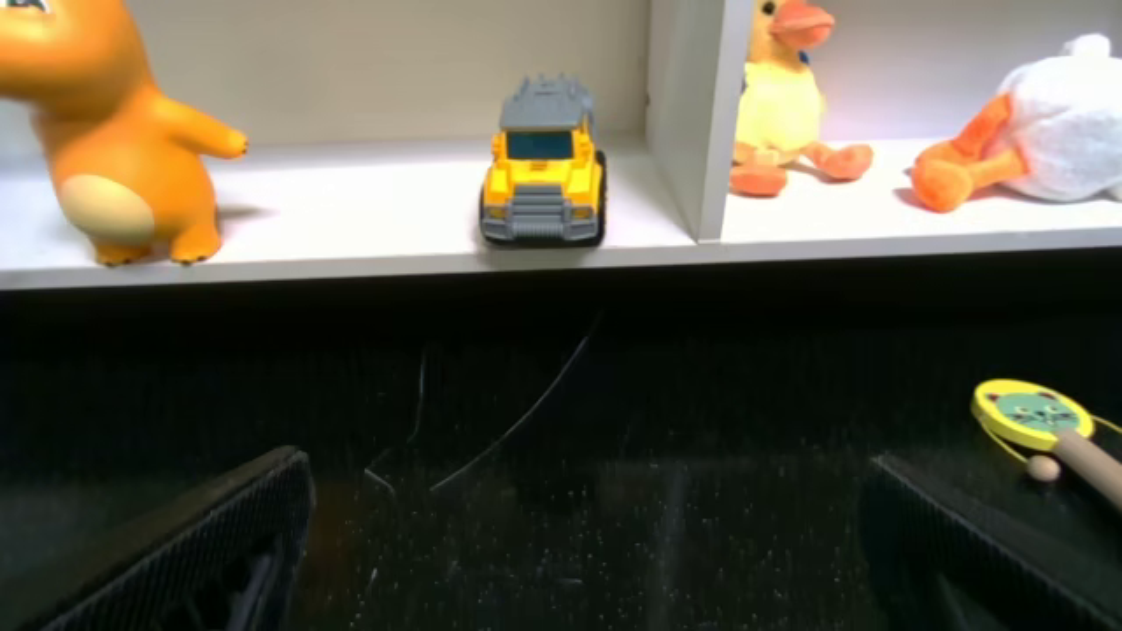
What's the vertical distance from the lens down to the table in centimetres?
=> It's 23.2 centimeters up.
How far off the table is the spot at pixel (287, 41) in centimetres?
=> Its height is 17.9 centimeters.
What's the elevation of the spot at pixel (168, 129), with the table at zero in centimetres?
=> Its height is 16.4 centimeters.
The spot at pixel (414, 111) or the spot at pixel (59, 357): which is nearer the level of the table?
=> The spot at pixel (59, 357) is lower.
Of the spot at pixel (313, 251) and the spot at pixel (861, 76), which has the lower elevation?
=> It's the spot at pixel (313, 251).
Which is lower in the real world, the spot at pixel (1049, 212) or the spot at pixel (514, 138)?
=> It's the spot at pixel (1049, 212).
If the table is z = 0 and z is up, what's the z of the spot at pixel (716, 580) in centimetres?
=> Its height is 0.0 centimeters.
